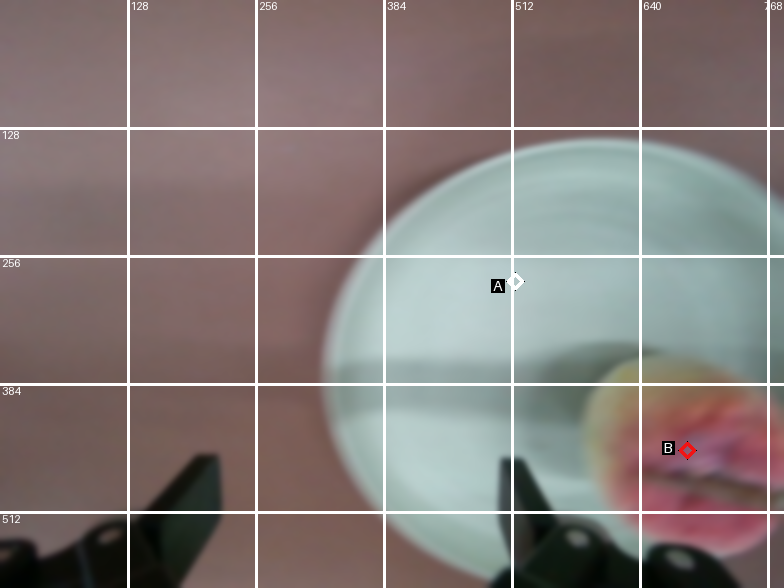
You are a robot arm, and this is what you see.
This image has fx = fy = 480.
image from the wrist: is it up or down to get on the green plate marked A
up

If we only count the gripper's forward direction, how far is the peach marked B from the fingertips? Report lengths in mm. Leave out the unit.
9

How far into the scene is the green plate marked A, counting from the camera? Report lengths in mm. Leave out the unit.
226

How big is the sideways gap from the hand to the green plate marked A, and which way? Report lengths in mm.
68 right

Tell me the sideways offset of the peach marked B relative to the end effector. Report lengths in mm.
118 right

